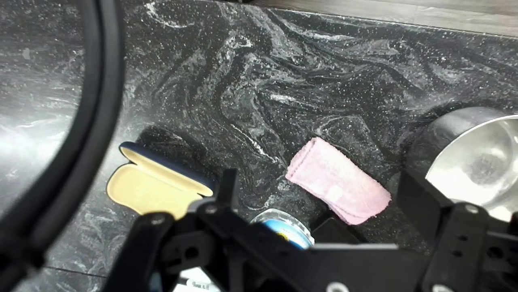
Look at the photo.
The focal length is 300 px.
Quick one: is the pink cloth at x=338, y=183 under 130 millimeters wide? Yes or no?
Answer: yes
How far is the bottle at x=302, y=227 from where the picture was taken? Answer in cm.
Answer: About 47.5 centimeters.
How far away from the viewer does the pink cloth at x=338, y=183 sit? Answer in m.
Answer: It's roughly 0.437 meters from the lens.
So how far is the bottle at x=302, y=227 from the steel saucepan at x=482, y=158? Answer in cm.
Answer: Best guess: 27.8 centimeters.
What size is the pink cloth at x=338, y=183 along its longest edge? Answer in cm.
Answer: Probably 15.2 centimeters.
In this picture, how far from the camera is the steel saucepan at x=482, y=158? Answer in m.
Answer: 0.423 meters.
